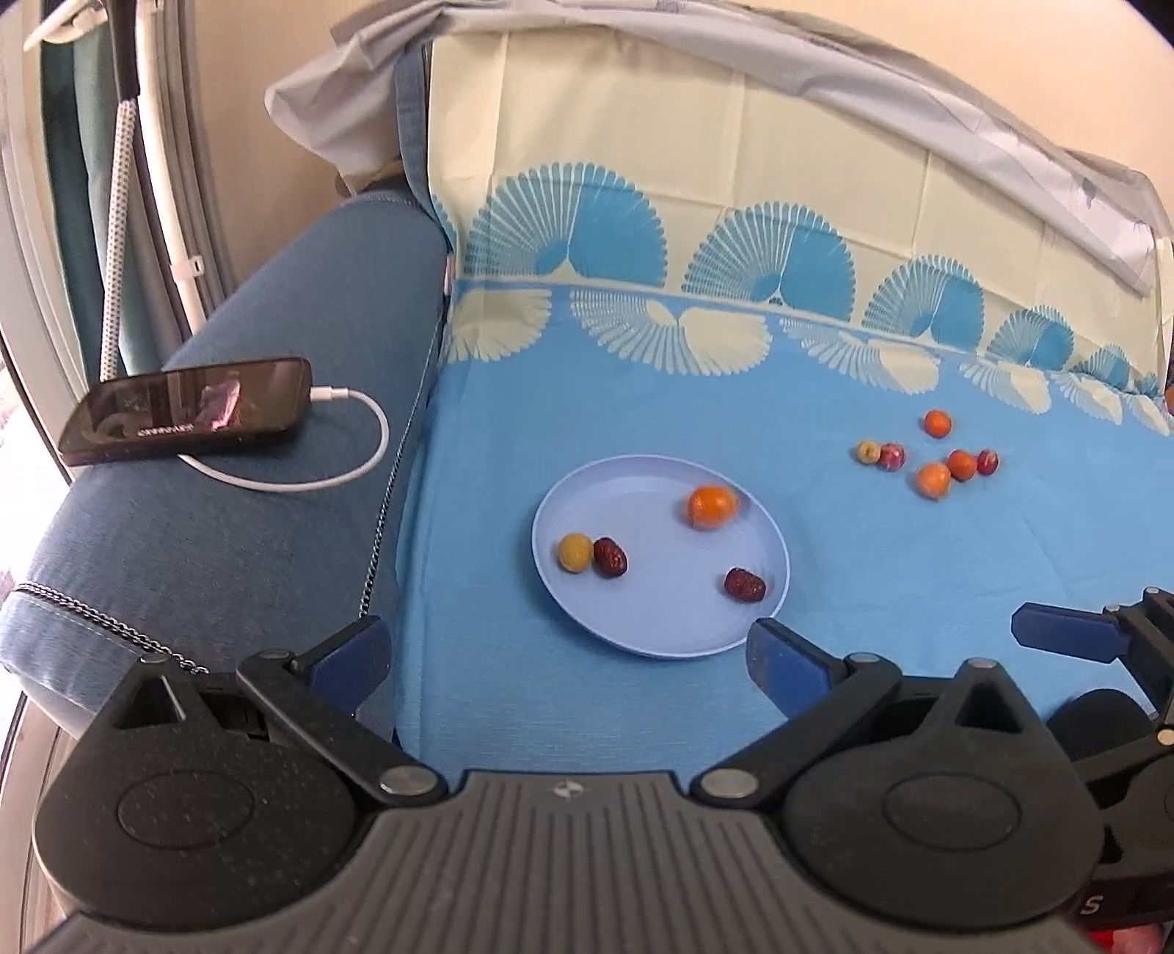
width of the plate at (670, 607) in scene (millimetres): 199
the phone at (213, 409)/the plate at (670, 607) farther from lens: plate
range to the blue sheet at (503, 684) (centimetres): 33.3
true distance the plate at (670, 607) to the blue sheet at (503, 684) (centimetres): 13.3
